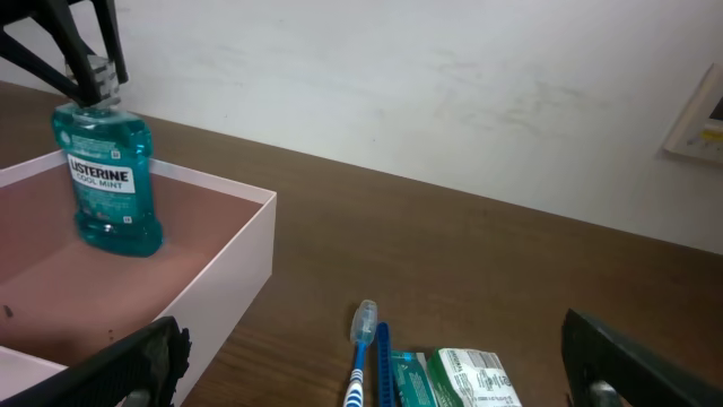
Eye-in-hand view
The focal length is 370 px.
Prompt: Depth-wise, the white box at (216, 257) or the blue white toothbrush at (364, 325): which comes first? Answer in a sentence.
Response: Between the blue white toothbrush at (364, 325) and the white box at (216, 257), the nearer to the camera turns out to be the white box.

